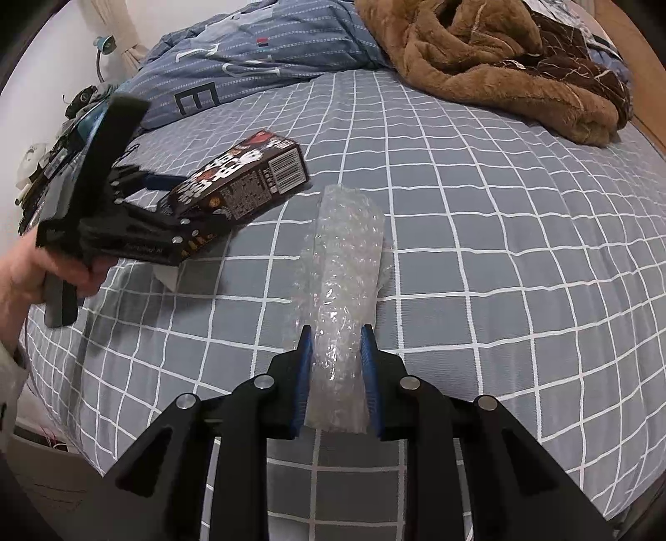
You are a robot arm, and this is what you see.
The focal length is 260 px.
- What is the distance between the camera and the point at (443,302), in mm? Spell it out.
- one hundred sixty-two millimetres
- What is the distance between the camera and the point at (332,111), in mm? Spell it out.
- three hundred seventy-three millimetres
- What is the distance between the camera and the point at (193,207), in mm? Spell it out.
- one hundred eighty-three millimetres
- What is the distance between the camera and the point at (229,115), in mm? Spell it out.
- four hundred eighty millimetres
- What is the distance between the camera and the point at (487,379), in mm? Spell it out.
- one hundred twenty-nine millimetres
- What is the distance between the camera and the point at (498,115), in mm? Spell it out.
- three hundred seven millimetres
